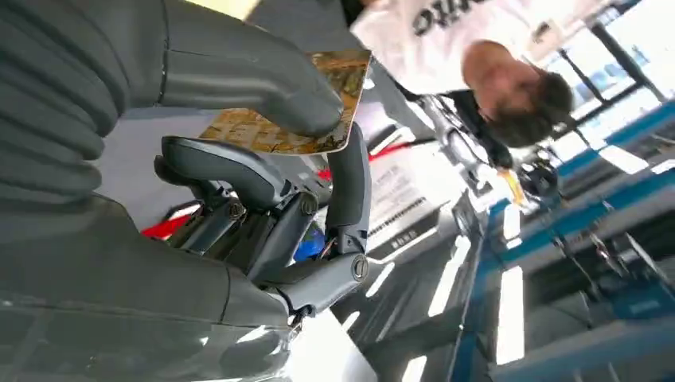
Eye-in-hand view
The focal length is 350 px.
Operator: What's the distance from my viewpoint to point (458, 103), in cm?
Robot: ~187.2 cm
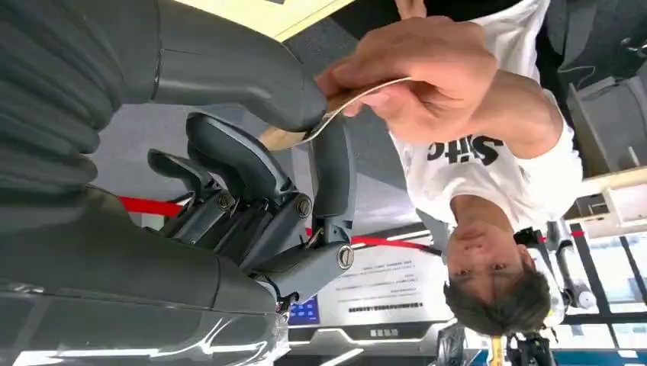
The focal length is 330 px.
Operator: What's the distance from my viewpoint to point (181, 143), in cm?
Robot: ~239.3 cm
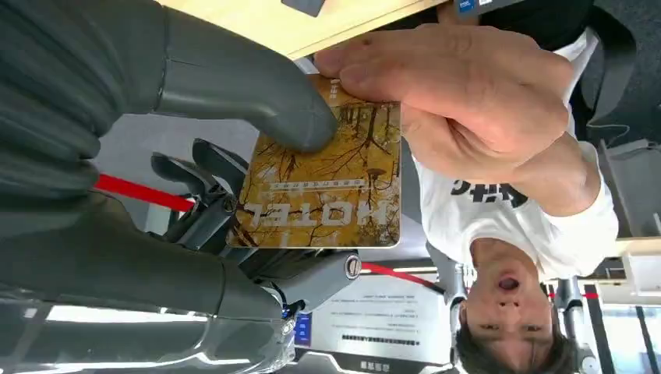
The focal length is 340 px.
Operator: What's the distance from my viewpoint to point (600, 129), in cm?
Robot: ~221.0 cm
